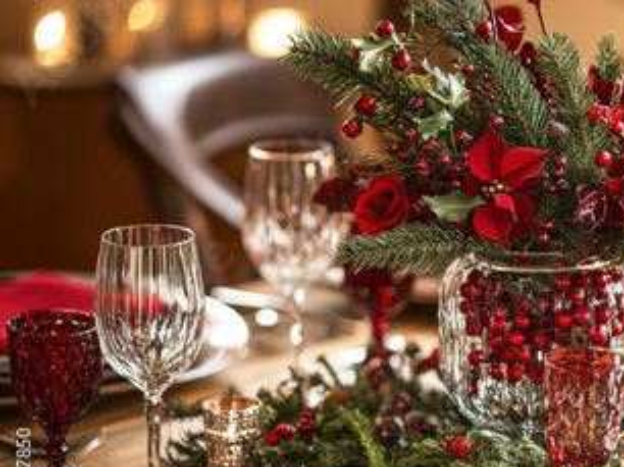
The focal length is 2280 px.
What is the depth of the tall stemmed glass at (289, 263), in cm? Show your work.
Edges: (296, 136), (296, 368)
Real size ≈ 19.5 cm
Size in the image = 368 − 136 = 232 px
Distance = focal length × real size ÷ size in the image = 2280 × 19.5 ÷ 232 = 191.6 cm
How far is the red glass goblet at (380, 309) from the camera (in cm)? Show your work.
Edges: (378, 268), (378, 355)
Real size ≈ 7.4 cm
Size in the image = 355 − 268 = 87 px
Distance = focal length × real size ÷ size in the image = 2280 × 7.4 ÷ 87 = 193.9 cm
